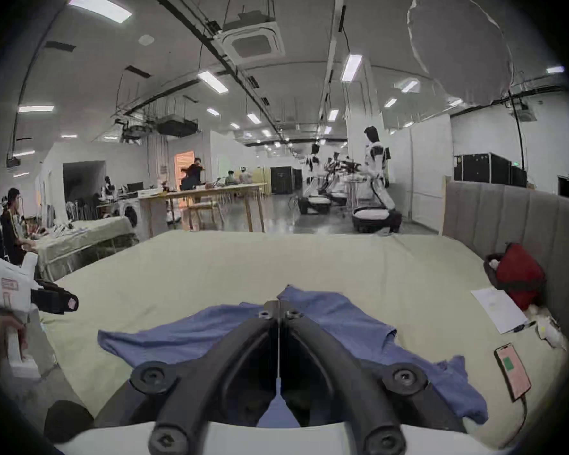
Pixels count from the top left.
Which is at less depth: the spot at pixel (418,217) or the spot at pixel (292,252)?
the spot at pixel (292,252)

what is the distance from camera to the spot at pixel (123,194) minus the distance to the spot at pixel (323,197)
about -1.69 meters

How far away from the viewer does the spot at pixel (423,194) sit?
about 2.39 meters

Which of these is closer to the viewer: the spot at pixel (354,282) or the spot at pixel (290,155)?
the spot at pixel (354,282)

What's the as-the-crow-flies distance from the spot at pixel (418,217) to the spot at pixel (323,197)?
about 1.96 meters

